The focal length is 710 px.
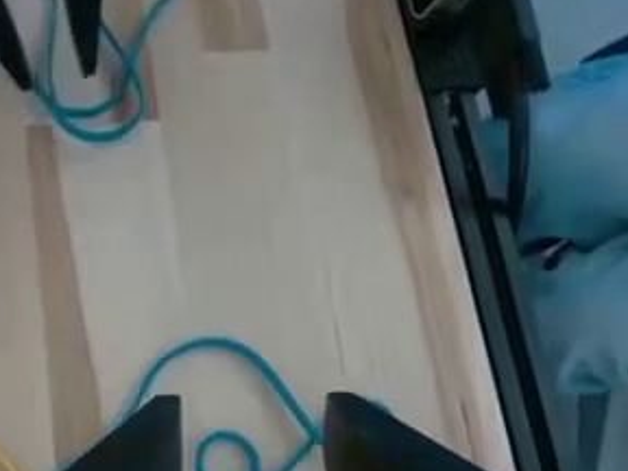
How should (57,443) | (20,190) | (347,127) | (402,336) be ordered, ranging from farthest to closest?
(347,127) > (402,336) > (20,190) > (57,443)

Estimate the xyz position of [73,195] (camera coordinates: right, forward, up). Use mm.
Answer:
(-76, 217, 13)

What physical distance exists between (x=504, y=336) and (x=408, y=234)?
4.8 cm

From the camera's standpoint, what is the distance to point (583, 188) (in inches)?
11.08

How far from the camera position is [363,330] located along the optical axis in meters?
0.234

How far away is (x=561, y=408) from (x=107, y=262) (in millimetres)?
158

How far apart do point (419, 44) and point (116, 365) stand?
16.3 centimetres

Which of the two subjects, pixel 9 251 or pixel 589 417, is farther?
pixel 589 417

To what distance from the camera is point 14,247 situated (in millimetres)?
204

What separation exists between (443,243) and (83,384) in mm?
132

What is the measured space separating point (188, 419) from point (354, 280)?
0.073 metres

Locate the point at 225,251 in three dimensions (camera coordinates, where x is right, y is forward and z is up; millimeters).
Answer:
(-29, 228, -5)

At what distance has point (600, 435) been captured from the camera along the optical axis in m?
0.250

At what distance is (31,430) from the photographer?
18.7 cm

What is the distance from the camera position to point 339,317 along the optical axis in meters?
0.233

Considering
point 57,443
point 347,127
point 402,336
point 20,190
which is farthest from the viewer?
point 347,127

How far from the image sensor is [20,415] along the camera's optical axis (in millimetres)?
188

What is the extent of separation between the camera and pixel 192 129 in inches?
9.43

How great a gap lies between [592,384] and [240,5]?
0.183 metres

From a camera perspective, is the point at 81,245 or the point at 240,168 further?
the point at 240,168

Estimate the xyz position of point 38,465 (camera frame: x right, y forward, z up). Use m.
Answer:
(-0.077, 0.184, -0.064)

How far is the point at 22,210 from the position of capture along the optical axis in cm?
20.9

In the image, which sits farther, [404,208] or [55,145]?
[404,208]
